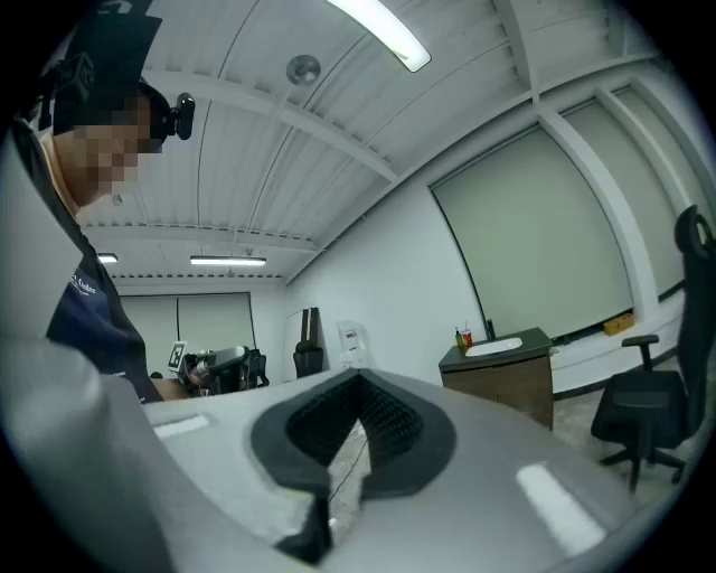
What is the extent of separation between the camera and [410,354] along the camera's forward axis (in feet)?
6.262

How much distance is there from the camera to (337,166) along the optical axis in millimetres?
1671

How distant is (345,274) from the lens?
2.745 meters

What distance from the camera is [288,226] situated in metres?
2.465

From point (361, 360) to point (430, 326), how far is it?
1.108 meters

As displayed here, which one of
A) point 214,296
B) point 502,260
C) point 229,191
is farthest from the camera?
point 214,296

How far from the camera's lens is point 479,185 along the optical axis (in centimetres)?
142.5

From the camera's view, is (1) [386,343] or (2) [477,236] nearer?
(2) [477,236]

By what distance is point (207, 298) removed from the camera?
309.1cm

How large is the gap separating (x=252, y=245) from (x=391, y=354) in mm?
2594

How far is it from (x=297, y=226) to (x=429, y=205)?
1.958m

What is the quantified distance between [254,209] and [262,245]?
656mm

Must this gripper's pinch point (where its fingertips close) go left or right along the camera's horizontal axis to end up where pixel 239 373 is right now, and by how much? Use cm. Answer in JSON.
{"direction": "left", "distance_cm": 19.5}

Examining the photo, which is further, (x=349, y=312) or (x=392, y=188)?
(x=349, y=312)

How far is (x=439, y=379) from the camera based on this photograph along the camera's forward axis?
1629mm

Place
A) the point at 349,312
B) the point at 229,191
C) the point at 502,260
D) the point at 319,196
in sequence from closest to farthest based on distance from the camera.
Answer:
1. the point at 502,260
2. the point at 229,191
3. the point at 319,196
4. the point at 349,312

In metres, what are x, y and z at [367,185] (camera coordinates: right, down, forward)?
(0.129, -1.336, 2.049)

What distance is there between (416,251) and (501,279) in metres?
0.941

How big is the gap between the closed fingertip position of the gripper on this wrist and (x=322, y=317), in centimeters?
326.3

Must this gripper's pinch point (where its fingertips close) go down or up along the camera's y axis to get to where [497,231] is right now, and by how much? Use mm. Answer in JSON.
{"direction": "up", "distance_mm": 589}

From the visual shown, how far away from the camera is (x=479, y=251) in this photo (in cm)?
148.0

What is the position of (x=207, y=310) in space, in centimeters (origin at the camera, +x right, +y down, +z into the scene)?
(-338.5, 57.1, 302.5)

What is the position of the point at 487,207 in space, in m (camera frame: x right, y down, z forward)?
(1.334, -0.802, 1.393)

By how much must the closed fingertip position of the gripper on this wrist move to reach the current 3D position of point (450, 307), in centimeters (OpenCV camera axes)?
(95.0, 17.1, 147.6)

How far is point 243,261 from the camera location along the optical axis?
7.594 feet

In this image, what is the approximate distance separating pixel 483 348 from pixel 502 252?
93.4 cm

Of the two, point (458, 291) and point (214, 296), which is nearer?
point (458, 291)
